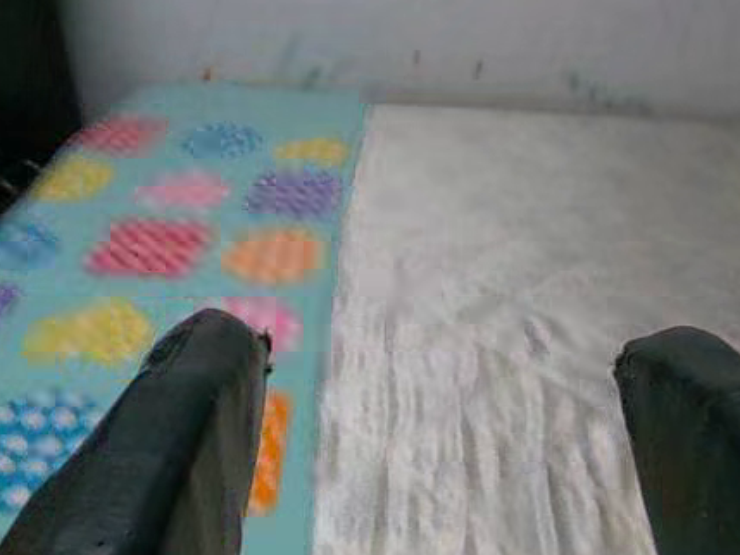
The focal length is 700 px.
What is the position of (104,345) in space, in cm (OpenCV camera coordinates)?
(-26.8, 6.9, 71.6)

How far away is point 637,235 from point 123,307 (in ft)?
2.134

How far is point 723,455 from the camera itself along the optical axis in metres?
0.071

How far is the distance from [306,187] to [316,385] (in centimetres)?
42.4

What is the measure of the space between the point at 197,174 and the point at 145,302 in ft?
1.049

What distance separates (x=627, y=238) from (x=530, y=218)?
0.130 m

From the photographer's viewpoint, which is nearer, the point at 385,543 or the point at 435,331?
the point at 385,543

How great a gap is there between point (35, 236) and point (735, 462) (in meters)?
0.941

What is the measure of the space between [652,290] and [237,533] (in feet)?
2.673

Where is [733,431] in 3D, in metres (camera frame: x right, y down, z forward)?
(0.037, 0.016, 0.070)

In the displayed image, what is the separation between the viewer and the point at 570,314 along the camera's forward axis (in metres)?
0.780

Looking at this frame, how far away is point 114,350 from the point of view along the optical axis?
27.87 inches

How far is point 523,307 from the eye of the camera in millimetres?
792

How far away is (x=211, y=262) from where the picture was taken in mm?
849

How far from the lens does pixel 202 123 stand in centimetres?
120.9

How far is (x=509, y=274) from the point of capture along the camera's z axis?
84.8cm

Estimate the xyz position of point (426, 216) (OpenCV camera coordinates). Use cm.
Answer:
(7.7, -8.2, 96.7)

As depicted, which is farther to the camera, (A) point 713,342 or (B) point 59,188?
(B) point 59,188

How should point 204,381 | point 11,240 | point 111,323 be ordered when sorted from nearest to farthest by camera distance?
point 204,381, point 111,323, point 11,240

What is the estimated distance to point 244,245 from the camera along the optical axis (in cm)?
88.5

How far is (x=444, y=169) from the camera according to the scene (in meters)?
1.102

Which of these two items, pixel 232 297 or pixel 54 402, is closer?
pixel 54 402

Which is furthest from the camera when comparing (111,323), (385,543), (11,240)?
(11,240)
